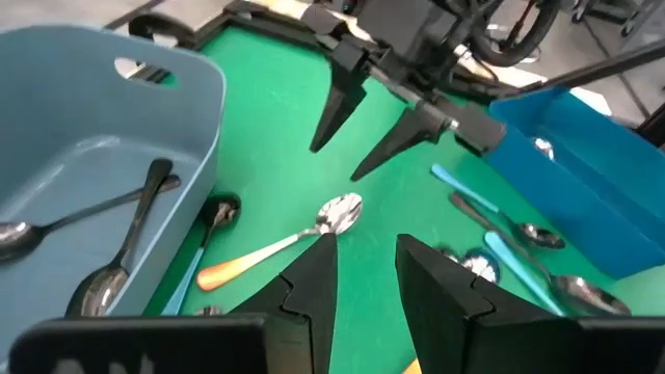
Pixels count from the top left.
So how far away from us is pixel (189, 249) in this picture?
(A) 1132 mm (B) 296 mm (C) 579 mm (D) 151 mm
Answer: B
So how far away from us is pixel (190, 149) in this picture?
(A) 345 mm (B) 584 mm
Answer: A
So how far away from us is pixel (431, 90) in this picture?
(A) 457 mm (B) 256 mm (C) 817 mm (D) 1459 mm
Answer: B
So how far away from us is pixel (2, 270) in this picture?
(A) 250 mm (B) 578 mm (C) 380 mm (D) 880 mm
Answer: A
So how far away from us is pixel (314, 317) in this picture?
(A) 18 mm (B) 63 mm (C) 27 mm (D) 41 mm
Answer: B
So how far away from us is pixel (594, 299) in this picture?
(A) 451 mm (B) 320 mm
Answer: B
